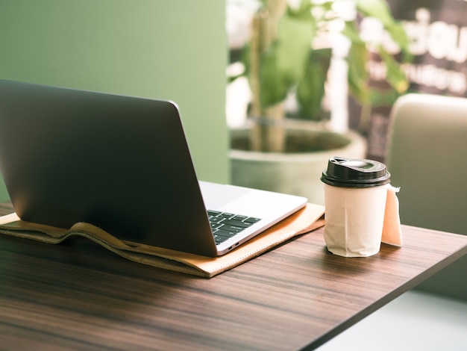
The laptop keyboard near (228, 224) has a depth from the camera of 4.8 feet.
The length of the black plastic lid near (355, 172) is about 0.3 feet.
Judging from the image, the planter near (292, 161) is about 1.0 feet long.
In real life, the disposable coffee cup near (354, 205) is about 0.4 feet long.
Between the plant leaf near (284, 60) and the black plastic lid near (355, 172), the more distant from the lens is the plant leaf.
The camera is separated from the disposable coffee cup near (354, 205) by 4.6 feet.
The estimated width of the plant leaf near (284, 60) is 0.3 feet.
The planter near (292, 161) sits 8.4 feet from the camera.
